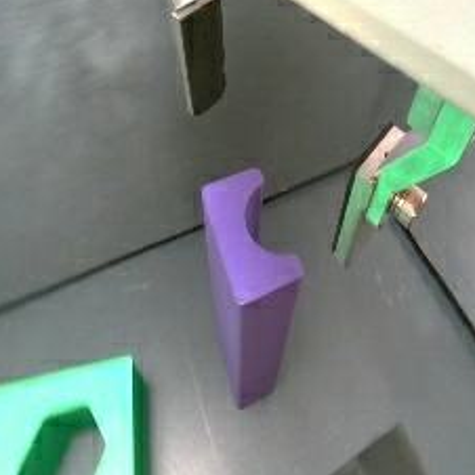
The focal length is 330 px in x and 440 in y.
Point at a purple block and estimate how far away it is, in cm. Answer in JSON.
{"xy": [253, 288], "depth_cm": 15.6}
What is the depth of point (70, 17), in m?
0.283
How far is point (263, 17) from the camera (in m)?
0.336
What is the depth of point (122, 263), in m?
0.330
